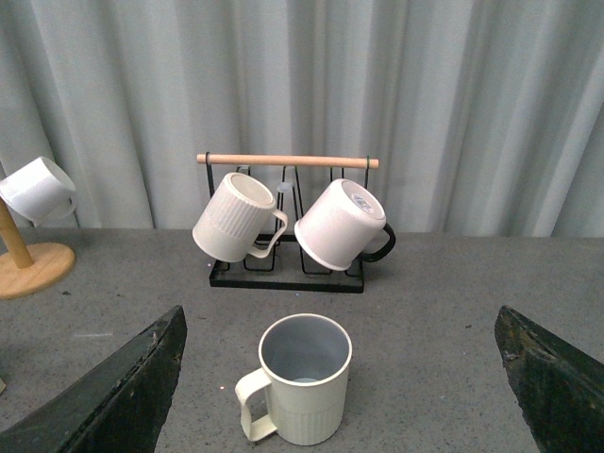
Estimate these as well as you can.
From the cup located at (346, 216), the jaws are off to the left as seen in the photo.
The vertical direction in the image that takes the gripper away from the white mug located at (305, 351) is up.
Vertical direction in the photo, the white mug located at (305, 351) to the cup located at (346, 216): up.
